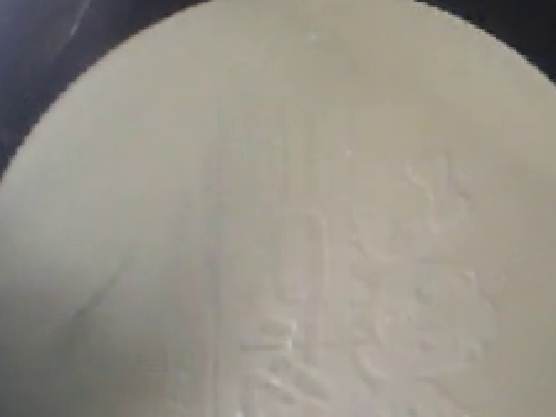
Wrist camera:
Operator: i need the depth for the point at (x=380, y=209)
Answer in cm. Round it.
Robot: 11 cm
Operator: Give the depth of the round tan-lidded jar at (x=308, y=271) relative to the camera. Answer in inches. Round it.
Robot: 4 in
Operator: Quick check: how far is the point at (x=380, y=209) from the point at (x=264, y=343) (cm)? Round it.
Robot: 2 cm
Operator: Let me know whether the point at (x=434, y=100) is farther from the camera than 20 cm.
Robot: No
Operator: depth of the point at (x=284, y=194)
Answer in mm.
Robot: 113 mm
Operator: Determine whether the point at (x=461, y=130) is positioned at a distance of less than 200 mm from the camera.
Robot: Yes
